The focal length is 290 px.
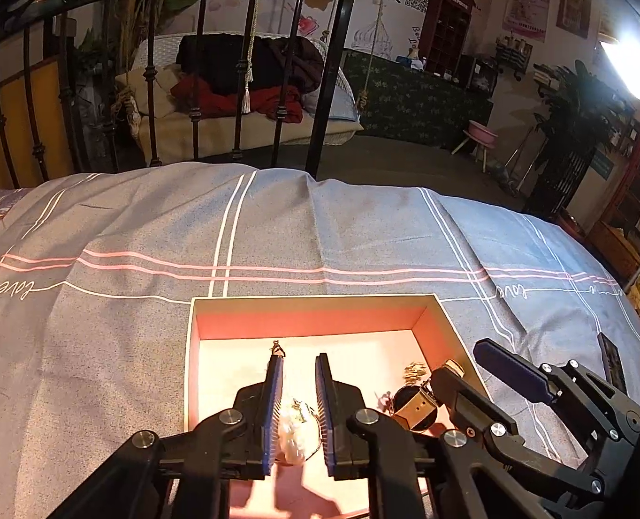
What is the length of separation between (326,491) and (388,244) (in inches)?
11.03

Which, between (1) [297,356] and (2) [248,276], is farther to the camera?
(2) [248,276]

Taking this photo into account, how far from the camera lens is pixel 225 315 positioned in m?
0.196

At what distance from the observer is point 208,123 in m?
1.037

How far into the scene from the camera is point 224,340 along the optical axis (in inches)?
8.34

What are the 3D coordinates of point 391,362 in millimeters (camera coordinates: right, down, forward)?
(63, 88, 232)

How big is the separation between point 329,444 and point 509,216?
0.639 metres

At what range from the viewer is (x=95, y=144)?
4.233 ft

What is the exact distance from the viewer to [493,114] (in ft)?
8.327

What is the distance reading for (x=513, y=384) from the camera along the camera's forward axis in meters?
0.128

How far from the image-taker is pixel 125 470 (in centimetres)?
4.2

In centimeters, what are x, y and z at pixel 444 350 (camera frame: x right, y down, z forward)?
(10.6, 7.4, 21.8)

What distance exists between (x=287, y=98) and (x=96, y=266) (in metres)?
1.269

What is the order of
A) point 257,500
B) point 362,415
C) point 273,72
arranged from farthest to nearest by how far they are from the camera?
1. point 273,72
2. point 257,500
3. point 362,415

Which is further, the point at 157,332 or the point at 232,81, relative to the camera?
the point at 232,81

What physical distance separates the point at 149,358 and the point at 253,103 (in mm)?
1257

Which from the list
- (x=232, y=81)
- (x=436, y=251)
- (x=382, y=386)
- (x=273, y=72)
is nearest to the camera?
(x=382, y=386)

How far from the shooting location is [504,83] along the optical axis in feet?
7.488

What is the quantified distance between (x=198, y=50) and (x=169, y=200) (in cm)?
122.9

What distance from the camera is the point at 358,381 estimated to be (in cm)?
21.2

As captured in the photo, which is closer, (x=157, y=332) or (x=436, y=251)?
(x=157, y=332)

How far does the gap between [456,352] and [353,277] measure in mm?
132

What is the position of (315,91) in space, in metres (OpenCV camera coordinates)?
(-0.009, -0.883, 1.322)
